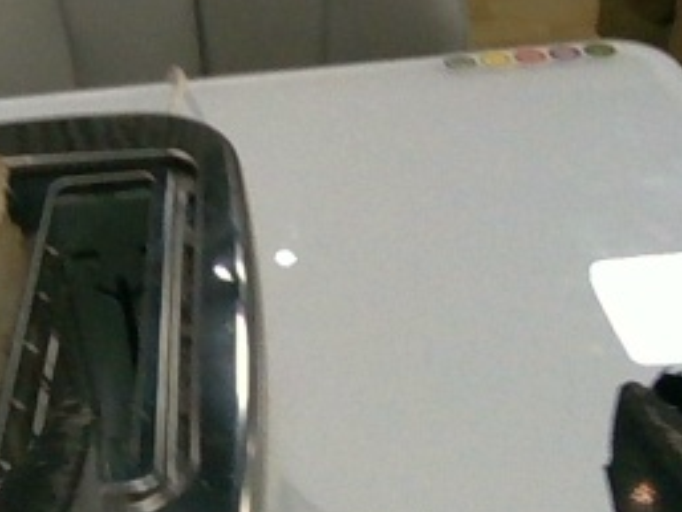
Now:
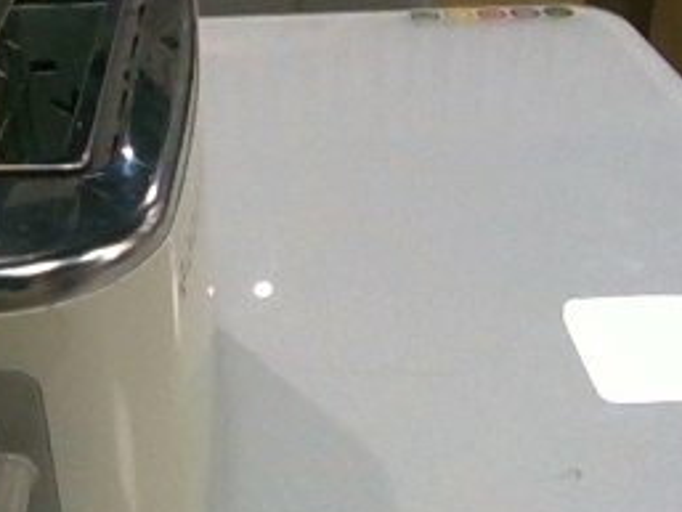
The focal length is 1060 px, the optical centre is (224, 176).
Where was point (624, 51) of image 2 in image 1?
[673, 96]
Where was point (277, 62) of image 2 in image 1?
[310, 129]
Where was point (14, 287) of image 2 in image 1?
out of view
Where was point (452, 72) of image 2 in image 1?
[494, 133]
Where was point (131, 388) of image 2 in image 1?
out of view
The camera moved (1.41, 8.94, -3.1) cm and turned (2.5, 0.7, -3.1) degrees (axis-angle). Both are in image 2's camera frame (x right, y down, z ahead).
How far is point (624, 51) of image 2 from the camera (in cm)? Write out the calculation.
Match in image 1: (673, 96)
Lens distortion: small
With the camera's turn undone = (673, 96) rotated by (-2.5, -0.7, 3.1) degrees = (659, 167)
Shift in y = 167 − 51 = 116 px
Pixels from centre = 167 − 176 = -9 px
Depth = (focal length × move down − pixels from centre × move ahead) / shift = (1060 × 8.94 − (-9) × (-3.1)) / 116 = (9476.4 − 27.9) / 116 = 9448.5 / 116 = 81.5 cm
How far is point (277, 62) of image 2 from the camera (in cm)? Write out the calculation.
Match in image 1: (310, 129)
Lens distortion: small
With the camera's turn undone = (310, 129) rotated by (-2.5, -0.7, 3.1) degrees = (298, 180)
Shift in y = 180 − 62 = 118 px
Pixels from centre = 180 − 176 = 4 px
Depth = (focal length × move down − pixels from centre × move ahead) / shift = (1060 × 8.94 − 4 × (-3.1)) / 118 = (9476.4 − (-12.4)) / 118 = 9488.8 / 118 = 80.4 cm
